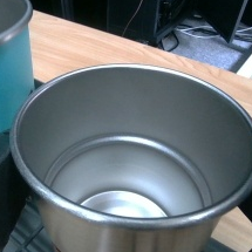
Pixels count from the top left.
spatial distance the spot at <131, 81> to the bare steel cup near <135, 164> (millimetres):
49
spatial distance the spot at <235, 12> to the spot at <133, 155> (millimetres):
1570
spatial distance the spot at <149, 148> to the spot at <80, 5> (millimetres):
1547
